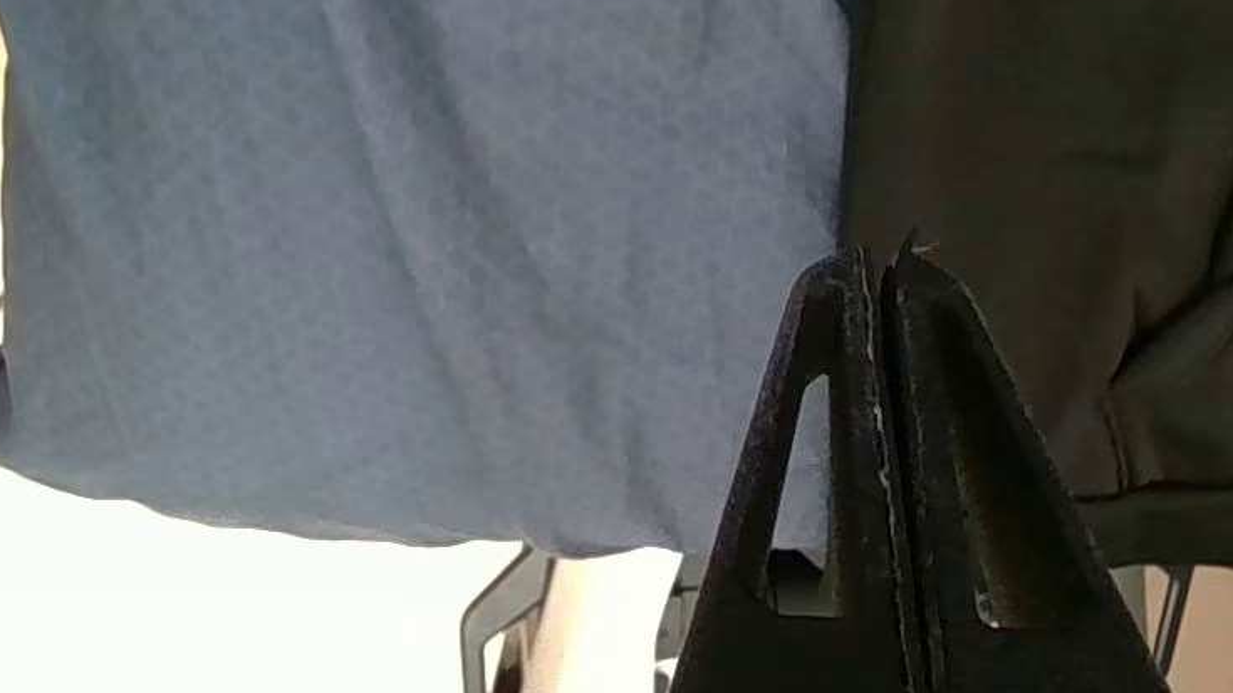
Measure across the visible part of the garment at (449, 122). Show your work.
Physical size ≈ 23.2 cm
Opposite edges: (5, 110), (842, 133)
Apparent size = √((842 − 5)² + (133 − 110)²) = 837 px
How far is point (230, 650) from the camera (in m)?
0.972
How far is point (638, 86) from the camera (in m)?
0.290
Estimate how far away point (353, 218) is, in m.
0.290
